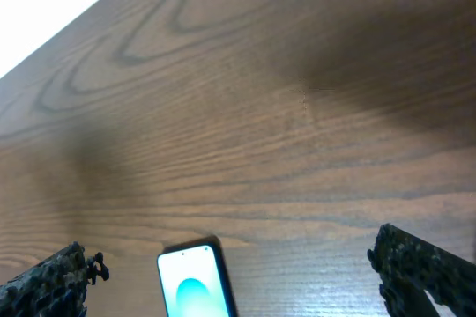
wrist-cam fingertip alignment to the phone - left 1.1 inches / down 5.4 inches
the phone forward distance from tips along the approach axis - 5.2 inches
